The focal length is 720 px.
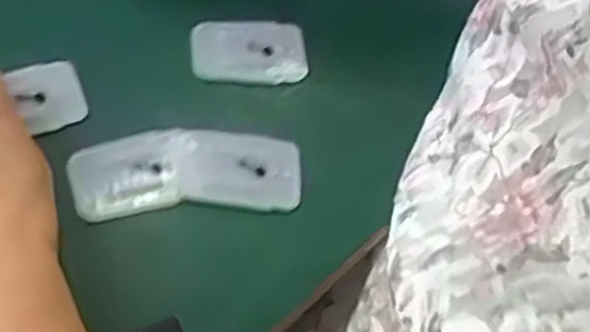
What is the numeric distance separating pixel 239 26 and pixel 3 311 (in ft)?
0.835

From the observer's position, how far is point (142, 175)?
394 mm

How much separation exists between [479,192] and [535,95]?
0.134ft

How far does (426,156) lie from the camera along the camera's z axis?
296mm

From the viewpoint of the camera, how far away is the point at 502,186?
9.64 inches

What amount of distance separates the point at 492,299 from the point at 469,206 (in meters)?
0.061

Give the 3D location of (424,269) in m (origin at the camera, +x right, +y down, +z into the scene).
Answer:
(0.041, 0.033, 0.235)

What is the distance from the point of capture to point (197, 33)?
1.477ft

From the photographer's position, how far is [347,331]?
1.384 feet

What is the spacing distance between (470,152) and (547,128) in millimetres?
30

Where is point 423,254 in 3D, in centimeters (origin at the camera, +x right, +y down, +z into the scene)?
(4.2, 3.0, 24.3)

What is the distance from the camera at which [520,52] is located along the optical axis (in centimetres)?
28.1

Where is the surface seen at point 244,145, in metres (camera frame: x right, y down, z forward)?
(-0.030, -0.012, 0.411)

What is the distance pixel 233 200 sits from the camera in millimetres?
396

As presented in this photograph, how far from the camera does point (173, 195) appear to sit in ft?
1.279

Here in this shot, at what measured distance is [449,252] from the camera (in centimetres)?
23.7

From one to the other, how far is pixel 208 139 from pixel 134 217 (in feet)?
0.200

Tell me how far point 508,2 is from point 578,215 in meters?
0.110
